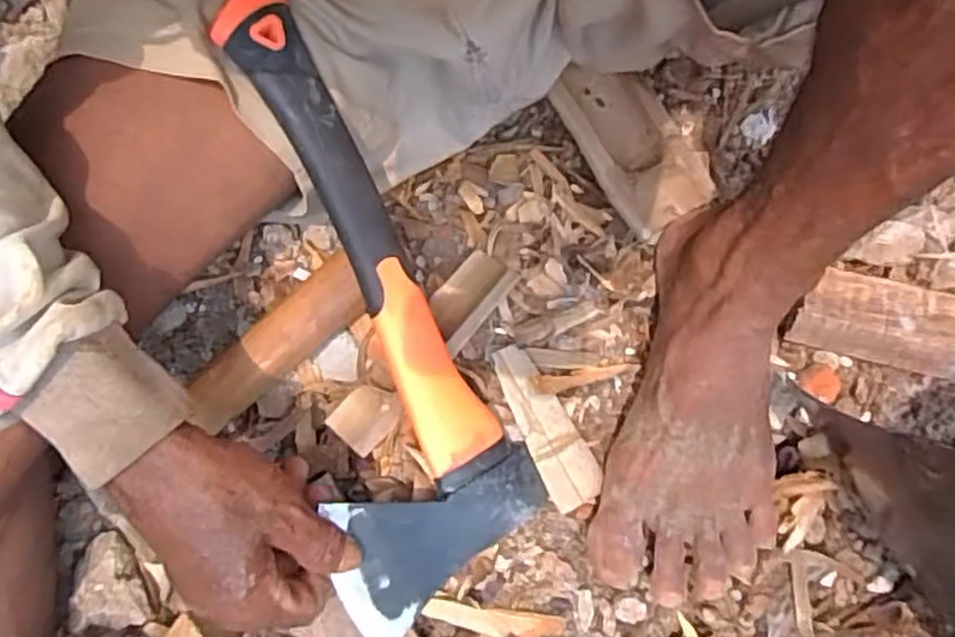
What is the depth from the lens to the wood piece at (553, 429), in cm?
46.4
